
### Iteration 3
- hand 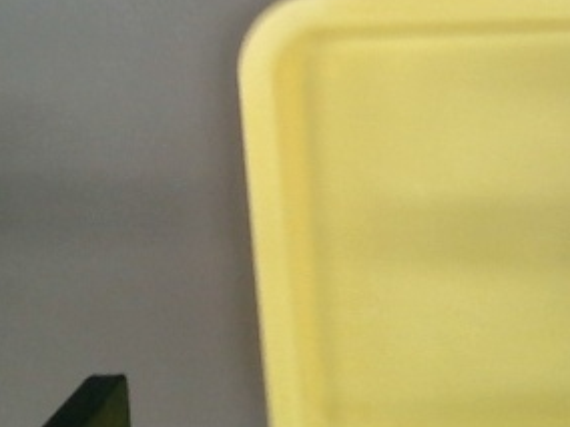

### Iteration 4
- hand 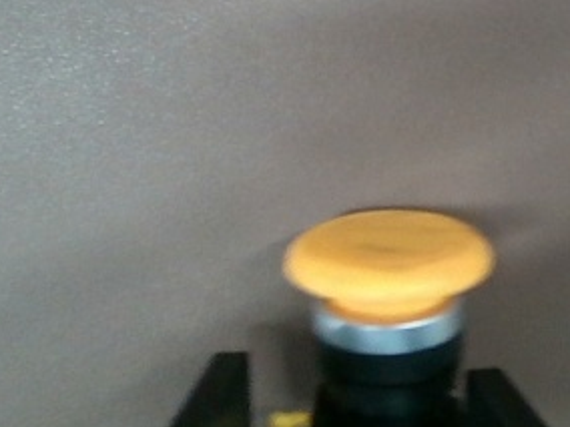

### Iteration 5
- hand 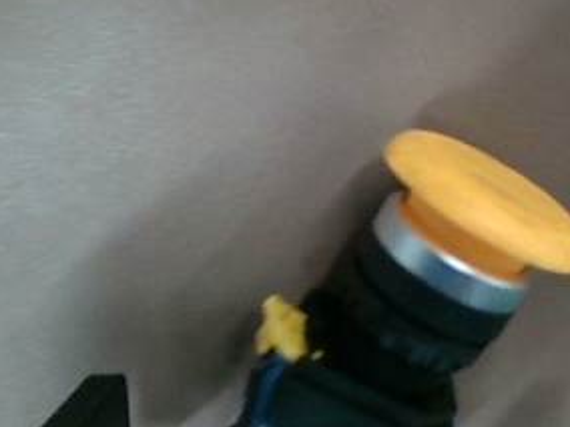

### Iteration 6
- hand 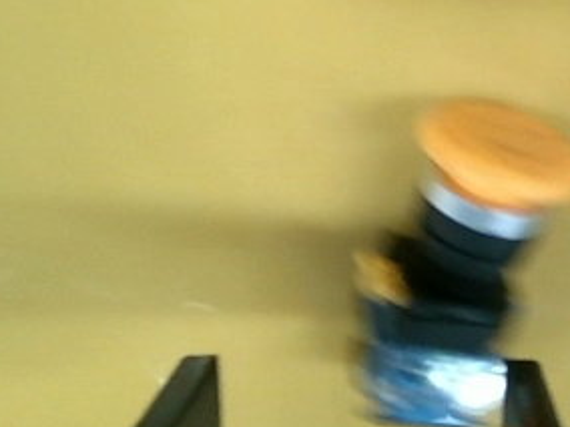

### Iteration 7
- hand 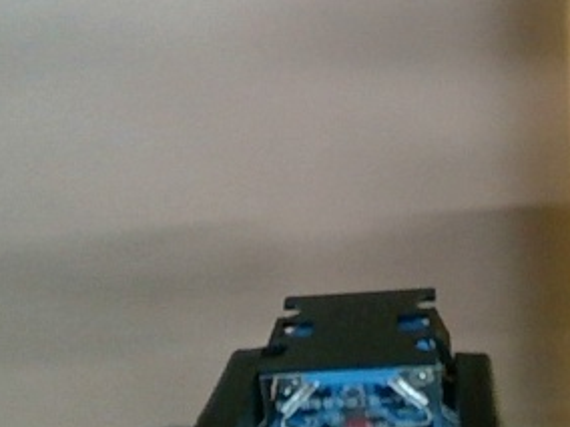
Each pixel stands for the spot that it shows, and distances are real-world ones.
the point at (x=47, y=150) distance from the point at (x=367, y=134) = 9.3 centimetres
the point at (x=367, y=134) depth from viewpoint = 22.9 centimetres
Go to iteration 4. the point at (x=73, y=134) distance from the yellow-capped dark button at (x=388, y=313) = 7.8 centimetres
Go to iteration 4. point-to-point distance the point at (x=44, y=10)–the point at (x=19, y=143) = 2.9 centimetres
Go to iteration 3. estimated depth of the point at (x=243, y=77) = 33.9 centimetres
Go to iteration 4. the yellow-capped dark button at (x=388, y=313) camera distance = 14.9 centimetres
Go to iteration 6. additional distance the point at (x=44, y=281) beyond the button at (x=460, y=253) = 4.8 centimetres
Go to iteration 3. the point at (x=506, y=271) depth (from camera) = 38.3 centimetres
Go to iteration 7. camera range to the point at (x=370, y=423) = 14.6 centimetres
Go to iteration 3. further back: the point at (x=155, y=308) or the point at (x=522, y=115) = the point at (x=155, y=308)
